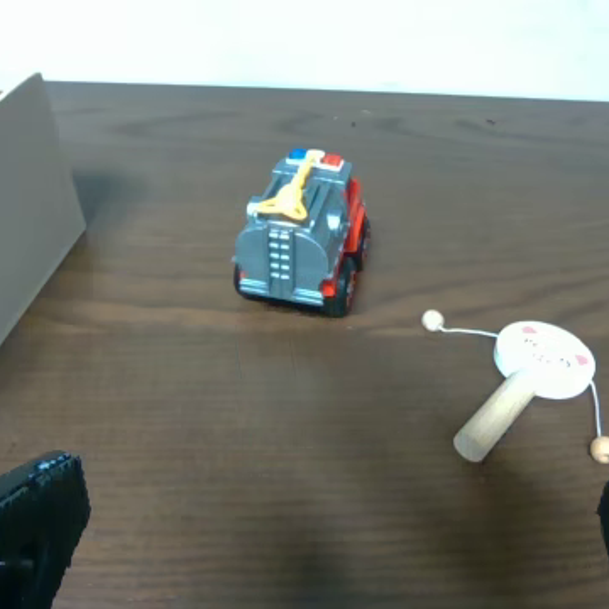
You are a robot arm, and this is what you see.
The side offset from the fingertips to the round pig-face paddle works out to 10.1 centimeters right.
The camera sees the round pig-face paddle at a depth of 27.2 centimeters.
